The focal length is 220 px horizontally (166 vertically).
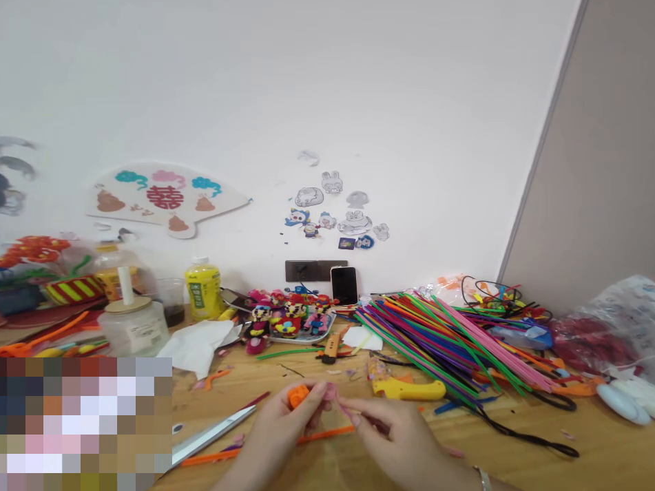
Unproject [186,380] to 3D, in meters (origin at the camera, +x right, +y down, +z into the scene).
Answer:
(-0.221, 0.293, 0.422)

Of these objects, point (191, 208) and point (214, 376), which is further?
point (191, 208)

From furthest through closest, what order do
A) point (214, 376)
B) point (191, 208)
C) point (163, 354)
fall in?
point (191, 208) > point (163, 354) > point (214, 376)

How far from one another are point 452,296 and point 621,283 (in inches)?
13.75

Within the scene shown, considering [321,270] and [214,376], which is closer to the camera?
[214,376]

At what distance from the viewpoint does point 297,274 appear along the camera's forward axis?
642 mm

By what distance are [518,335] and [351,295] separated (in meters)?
0.450

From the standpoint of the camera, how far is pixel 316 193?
575 millimetres

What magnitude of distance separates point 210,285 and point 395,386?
47.6cm

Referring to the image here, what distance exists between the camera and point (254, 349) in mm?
467

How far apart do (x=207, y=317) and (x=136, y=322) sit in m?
0.157

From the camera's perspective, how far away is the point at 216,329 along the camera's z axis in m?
0.527

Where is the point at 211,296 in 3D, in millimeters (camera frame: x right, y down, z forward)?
(-264, 160, 595)

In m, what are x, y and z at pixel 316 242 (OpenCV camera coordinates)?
(-0.024, -0.012, 0.624)

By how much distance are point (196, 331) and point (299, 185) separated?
0.481 m

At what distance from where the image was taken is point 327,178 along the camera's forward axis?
0.561 metres

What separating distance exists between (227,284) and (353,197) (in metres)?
0.472

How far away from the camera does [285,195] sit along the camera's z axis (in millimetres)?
583

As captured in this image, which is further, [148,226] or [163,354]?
[148,226]

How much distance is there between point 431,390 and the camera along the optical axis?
0.319m

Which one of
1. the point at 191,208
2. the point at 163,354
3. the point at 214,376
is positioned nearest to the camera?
the point at 214,376

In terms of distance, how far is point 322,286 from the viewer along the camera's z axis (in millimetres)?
645

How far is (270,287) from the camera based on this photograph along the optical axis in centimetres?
68.0
